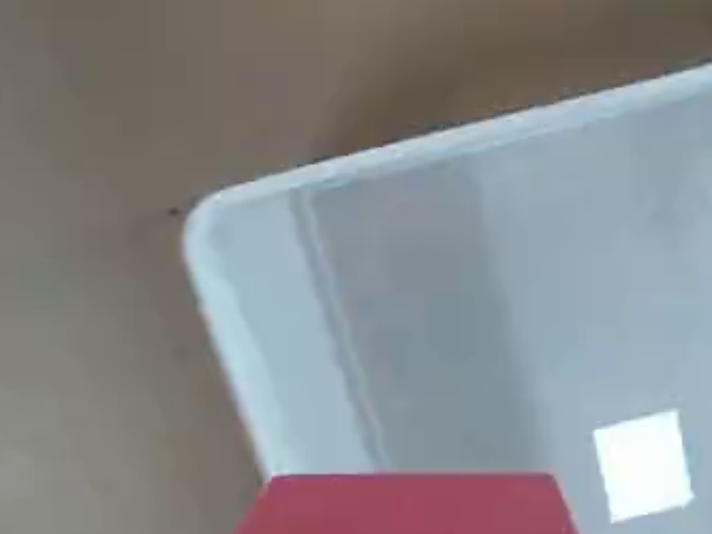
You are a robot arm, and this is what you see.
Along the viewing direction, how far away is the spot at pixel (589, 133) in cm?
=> 30.3 centimeters
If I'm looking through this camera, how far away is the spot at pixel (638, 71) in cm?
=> 29.6 centimeters
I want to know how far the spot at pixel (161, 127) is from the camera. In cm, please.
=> 31.4 centimeters
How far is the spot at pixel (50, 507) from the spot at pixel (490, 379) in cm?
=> 19.1 centimeters
